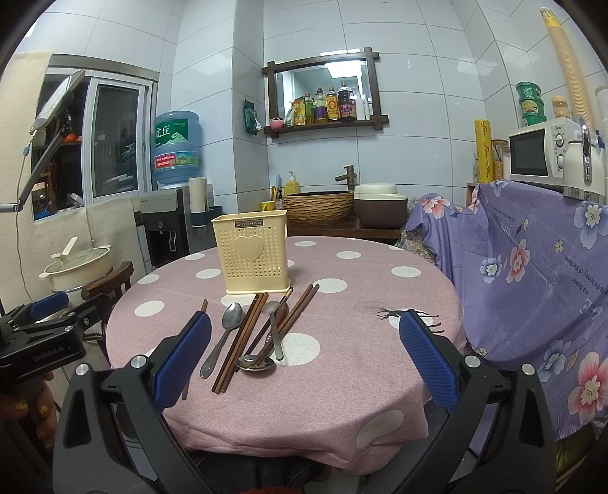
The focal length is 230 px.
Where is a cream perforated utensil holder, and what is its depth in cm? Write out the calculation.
Pixel: (251, 254)
Opposite edges: (219, 254), (286, 251)
Size in the image = √((286 − 219)² + (254 − 251)²) = 67 px
Physical size ≈ 13.1 cm
Distance = focal length × physical size / size in the image = 230 × 13.1 / 67 = 45.0 cm
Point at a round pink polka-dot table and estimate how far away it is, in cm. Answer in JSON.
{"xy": [361, 304], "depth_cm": 39.0}
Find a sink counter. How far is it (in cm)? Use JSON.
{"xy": [323, 213], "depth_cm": 104.4}
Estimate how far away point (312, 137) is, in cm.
135.1
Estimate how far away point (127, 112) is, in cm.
89.0
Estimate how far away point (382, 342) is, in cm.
28.4
